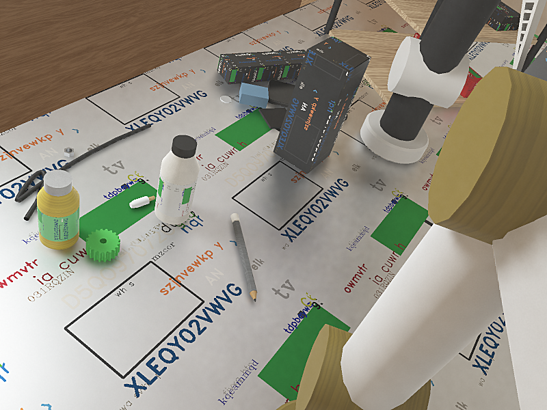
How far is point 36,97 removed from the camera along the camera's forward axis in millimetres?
1206

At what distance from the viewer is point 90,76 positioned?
1315 mm

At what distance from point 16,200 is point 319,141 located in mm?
437

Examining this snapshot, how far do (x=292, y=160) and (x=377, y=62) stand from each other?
1.540 ft

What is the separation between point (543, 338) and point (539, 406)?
0.026 m

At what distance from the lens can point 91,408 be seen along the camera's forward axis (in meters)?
0.524

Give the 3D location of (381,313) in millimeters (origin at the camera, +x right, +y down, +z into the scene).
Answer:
(70, 70, 341)

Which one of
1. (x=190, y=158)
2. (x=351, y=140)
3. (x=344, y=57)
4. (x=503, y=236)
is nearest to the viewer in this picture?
(x=503, y=236)

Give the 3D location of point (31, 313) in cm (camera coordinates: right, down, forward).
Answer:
(-26.3, 11.8, 57.8)

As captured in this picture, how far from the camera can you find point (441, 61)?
83.9cm

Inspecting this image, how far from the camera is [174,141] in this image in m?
0.652

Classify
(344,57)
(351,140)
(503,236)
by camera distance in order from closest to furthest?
(503,236) < (344,57) < (351,140)

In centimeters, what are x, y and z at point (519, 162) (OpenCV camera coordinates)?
(9.8, -1.7, 21.2)

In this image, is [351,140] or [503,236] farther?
[351,140]

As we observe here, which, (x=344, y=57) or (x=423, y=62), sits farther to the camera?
(x=423, y=62)

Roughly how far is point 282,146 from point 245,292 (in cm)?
29.4

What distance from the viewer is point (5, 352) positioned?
540mm

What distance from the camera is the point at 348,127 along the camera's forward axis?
1.008 metres

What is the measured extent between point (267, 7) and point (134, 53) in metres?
0.647

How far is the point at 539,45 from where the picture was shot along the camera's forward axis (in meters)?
1.125

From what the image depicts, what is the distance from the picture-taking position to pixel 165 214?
27.91 inches

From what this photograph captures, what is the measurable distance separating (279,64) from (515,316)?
0.878 meters

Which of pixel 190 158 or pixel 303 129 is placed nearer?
pixel 190 158
